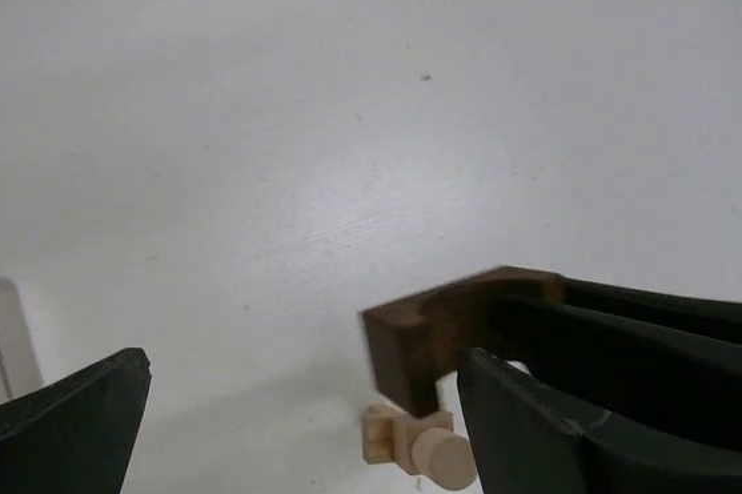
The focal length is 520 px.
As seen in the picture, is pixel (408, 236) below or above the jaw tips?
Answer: above
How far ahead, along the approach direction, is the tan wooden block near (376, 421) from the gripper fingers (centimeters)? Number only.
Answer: 6.9
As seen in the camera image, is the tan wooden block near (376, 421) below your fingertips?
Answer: yes
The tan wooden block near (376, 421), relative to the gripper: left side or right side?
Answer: right
